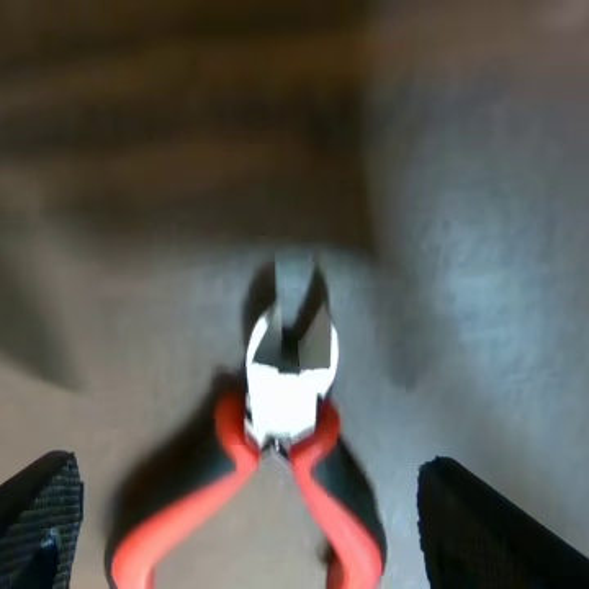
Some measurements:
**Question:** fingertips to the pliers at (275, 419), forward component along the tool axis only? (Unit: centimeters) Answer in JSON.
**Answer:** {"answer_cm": 1.0}

